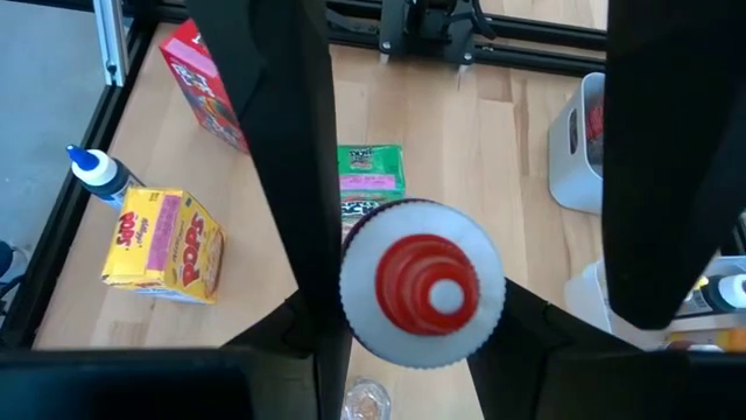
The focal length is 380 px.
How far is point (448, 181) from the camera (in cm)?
44.2
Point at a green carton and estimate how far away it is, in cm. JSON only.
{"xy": [371, 168], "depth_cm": 29.7}
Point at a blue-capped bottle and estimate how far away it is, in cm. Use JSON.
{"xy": [101, 173], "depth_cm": 30.9}
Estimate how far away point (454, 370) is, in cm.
36.4
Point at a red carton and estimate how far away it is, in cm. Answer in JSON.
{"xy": [184, 51], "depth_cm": 32.4}
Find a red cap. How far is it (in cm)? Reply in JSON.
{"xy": [426, 275], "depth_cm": 5.4}
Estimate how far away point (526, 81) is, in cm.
51.1
